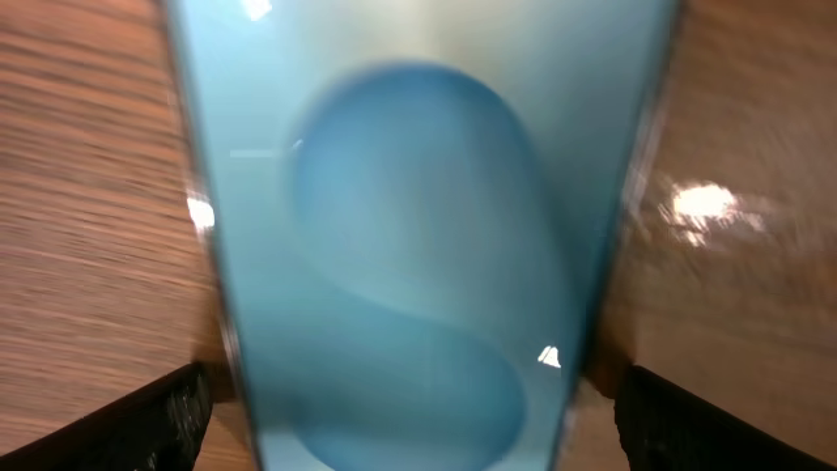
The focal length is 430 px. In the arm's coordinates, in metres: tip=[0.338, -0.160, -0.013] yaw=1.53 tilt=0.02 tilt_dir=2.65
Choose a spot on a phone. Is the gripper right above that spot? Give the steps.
Phone: at (416, 128)
Going straight down, the gripper lands at: (414, 384)
Gap right in the image ~ 0.001 m
Gap up in the image ~ 0.057 m
Image right, in the arm's axes = (cos(yaw), sin(yaw)) = (cos(1.53), sin(1.53)) = (0.041, 0.999)
Image up, in the arm's axes = (-sin(yaw), cos(yaw)) = (-0.999, 0.041)
Move = gap right * image right + gap up * image up = 0.001 * (0.041, 0.999) + 0.057 * (-0.999, 0.041) = (-0.057, 0.003) m
New position = tip + move = (0.338, -0.160) + (-0.057, 0.003) = (0.281, -0.157) m
Distance to move = sqrt((-0.057)**2 + 0.003**2) = 0.057 m
Lined up (within 0.02 m)? 0.057 >= 0.02, so no
